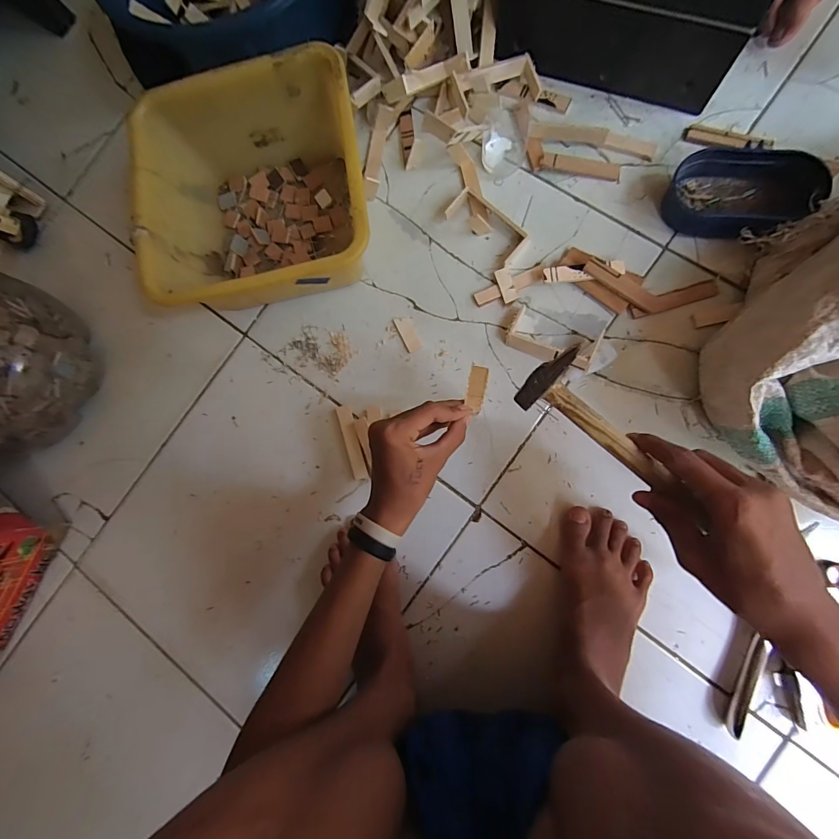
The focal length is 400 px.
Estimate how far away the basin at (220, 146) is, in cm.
50.3
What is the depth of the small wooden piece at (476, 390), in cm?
40.7
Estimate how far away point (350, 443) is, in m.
0.52
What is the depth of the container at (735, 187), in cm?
46.3
